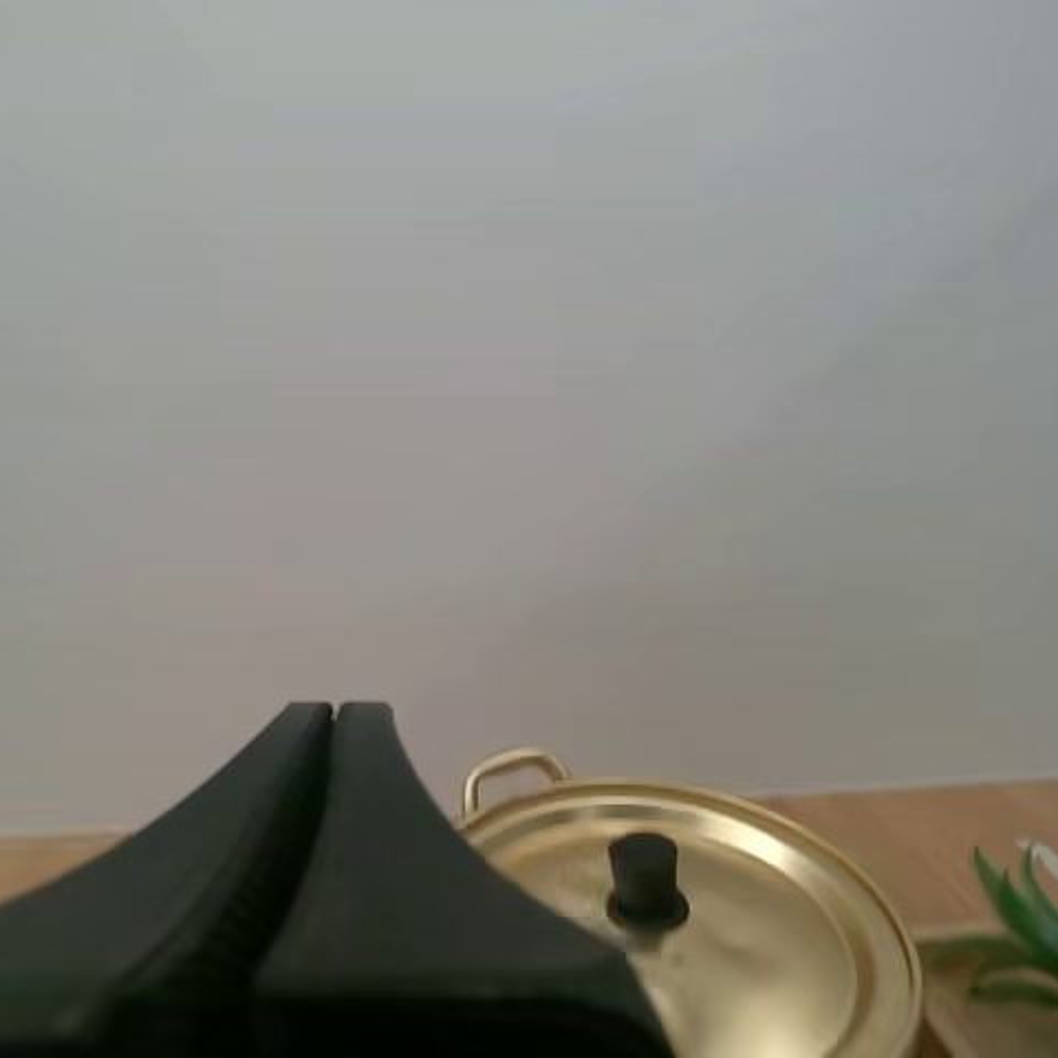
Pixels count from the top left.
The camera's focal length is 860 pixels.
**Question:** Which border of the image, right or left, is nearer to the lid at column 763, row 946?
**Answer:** Right.

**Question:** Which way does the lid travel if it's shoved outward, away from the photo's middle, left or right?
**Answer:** Right.

